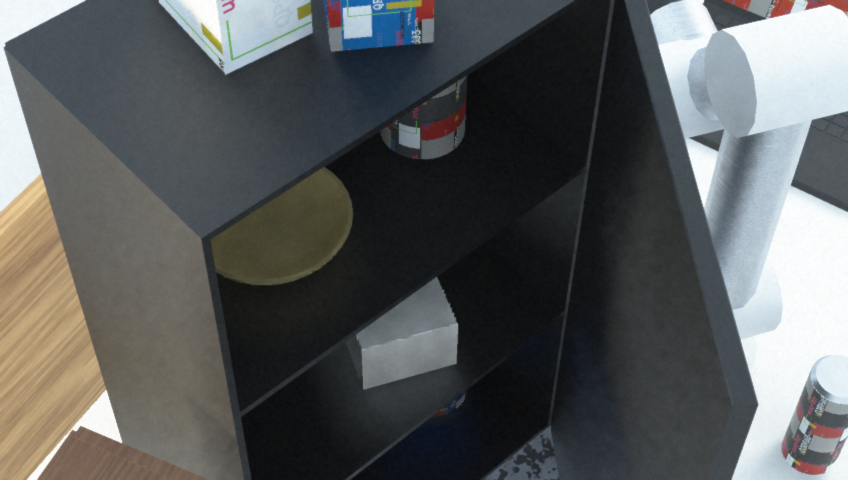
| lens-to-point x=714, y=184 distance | 1.20 m |
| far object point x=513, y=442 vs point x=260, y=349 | Point x=513, y=442 |
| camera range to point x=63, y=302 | 1.53 m |
